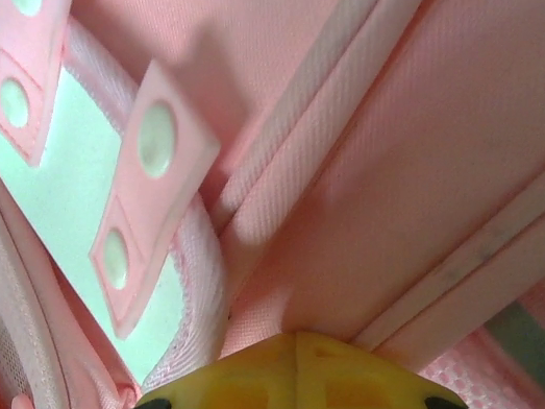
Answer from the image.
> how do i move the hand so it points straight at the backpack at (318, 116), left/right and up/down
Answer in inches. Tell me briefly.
0.1 inches to the right and 2.1 inches up.
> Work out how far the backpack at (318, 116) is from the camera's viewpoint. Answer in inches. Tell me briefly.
Around 2.9 inches.
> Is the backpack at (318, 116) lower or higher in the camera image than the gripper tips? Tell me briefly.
In the camera image, the backpack at (318, 116) appears higher than the gripper tips.
